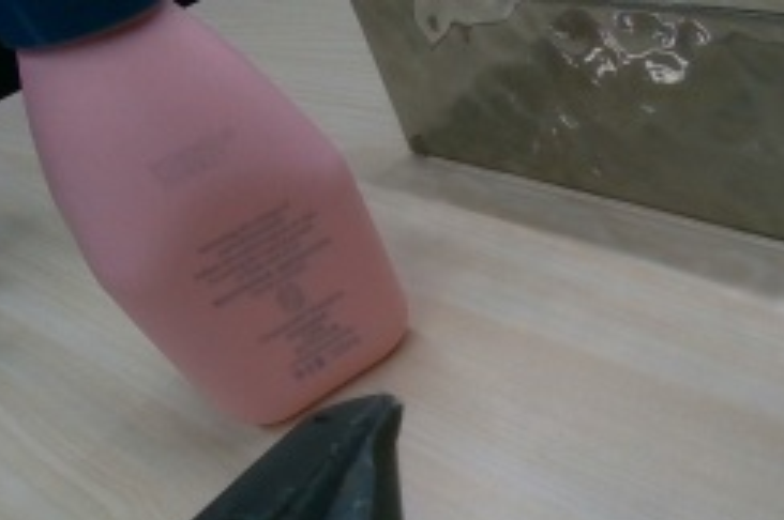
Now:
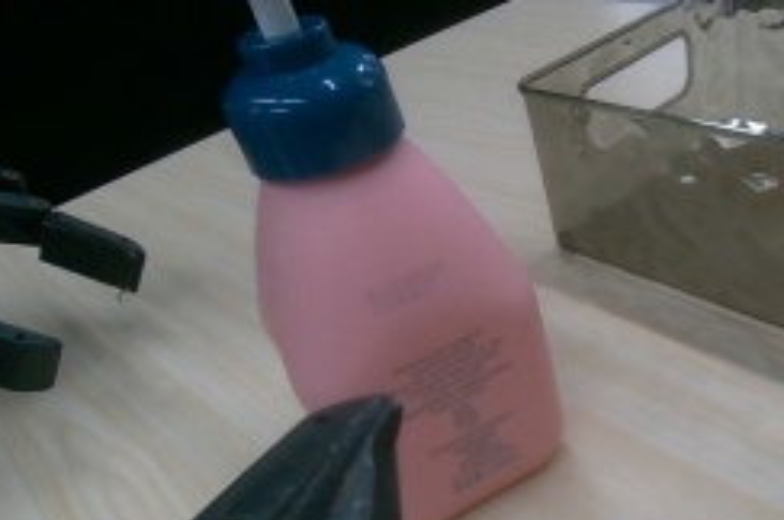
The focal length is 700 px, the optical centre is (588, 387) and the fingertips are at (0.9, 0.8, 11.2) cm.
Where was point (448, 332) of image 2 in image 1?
[251, 205]
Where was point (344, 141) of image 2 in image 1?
[100, 3]
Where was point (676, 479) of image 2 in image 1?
[522, 349]
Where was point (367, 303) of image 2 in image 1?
[153, 175]
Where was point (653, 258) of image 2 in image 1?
[500, 149]
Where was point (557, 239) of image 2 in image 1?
[409, 144]
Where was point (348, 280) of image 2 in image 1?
[127, 152]
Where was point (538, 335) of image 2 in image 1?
[357, 210]
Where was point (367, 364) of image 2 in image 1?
[166, 243]
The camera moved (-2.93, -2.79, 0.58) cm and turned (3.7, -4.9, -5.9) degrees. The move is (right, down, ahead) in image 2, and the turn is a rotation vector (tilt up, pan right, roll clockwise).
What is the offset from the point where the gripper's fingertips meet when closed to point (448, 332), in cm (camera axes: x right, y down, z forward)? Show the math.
In image 1: (251, 205)
Lens distortion: small
Corrected for the turn = (251, 205) rotated by (-3.7, 4.9, 5.9) degrees = (343, 229)
Parallax in x = 343 - 448 = -105 px
Pixels from centre = 343 - 588 = -245 px
Depth = (focal length * move right - pixels from centre * move ahead) / parallax = (700 * (-2.93) - (-245) * 0.58) / (-105) = (-2051 - (-142.1)) / (-105) = -1908.9 / (-105) = 18.2 cm
Right of the camera = (x - centre x) * depth / focal length = (448 - 588) * 18.2 / 700 = -3.6 cm
Down from the camera = (y - centre y) * depth / focal length = (332 - 387) * 18.2 / 700 = -1.4 cm
From the fingertips = (right, down, depth) - fingertips = (-3.6, -1.4, 18.2) - (0.9, 0.8, 11.2) = (-4.5, -2.2, 7.0) cm
Between the fingers? no
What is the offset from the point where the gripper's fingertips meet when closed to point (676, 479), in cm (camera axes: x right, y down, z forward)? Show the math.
In image 1: (522, 349)
Lens distortion: small
Corrected for the turn = (522, 349) rotated by (-3.7, 4.9, 5.9) degrees = (584, 391)
Parallax in x = 584 - 676 = -92 px
Pixels from centre = 584 - 588 = -4 px
Depth = (focal length * move right - pixels from centre * move ahead) / parallax = (700 * (-2.93) - (-4) * 0.58) / (-92) = (-2051 - (-2.32)) / (-92) = -2048.68 / (-92) = 22.3 cm
Right of the camera = (x - centre x) * depth / focal length = (676 - 588) * 22.3 / 700 = 2.8 cm
Down from the camera = (y - centre y) * depth / focal length = (479 - 387) * 22.3 / 700 = 2.9 cm
From the fingertips = (right, down, depth) - fingertips = (2.8, 2.9, 22.3) - (0.9, 0.8, 11.2) = (1.9, 2.1, 11.1) cm
Between the fingers? no
